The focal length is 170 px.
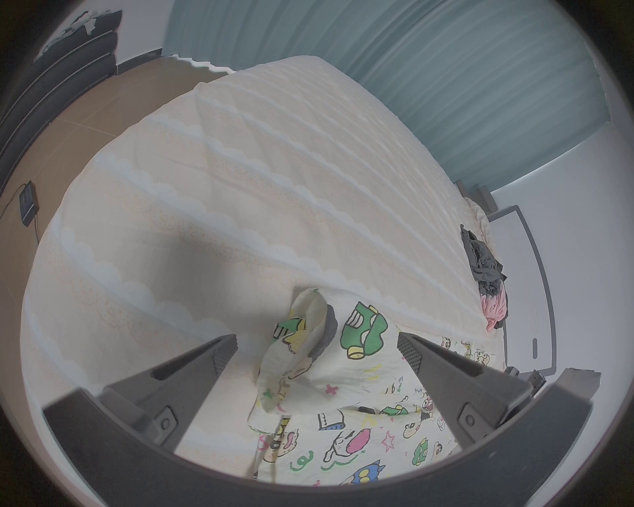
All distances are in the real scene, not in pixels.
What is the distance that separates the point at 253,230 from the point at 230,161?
0.080 meters

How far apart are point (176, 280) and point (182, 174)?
0.306 ft

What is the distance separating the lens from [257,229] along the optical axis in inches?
5.58

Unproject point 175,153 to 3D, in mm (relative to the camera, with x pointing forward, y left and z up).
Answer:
(119, 133, 95)

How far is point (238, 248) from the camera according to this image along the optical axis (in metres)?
0.128

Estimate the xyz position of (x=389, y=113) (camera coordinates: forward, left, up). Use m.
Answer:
(0.681, -0.376, 0.715)

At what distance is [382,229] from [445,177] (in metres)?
1.079

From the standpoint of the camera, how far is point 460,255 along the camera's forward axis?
0.456 m

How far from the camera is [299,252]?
15.6cm

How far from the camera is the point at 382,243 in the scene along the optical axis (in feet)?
0.746

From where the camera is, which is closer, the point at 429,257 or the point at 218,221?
the point at 218,221

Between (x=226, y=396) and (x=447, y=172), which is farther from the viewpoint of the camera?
(x=447, y=172)

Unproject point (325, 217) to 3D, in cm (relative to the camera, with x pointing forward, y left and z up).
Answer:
(18.6, -1.0, 4.0)

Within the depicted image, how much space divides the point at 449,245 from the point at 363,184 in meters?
0.353

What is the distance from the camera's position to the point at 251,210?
14.4 centimetres

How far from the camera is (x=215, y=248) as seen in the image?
119 mm

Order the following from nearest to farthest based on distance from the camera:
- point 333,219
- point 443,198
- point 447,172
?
point 333,219 < point 443,198 < point 447,172

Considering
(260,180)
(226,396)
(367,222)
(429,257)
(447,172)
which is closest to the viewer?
(226,396)

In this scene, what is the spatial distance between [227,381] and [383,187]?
337mm

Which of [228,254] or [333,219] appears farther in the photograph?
[333,219]

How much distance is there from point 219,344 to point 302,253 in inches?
4.06

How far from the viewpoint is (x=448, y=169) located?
4.181ft

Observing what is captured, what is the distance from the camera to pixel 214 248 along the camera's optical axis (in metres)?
0.118
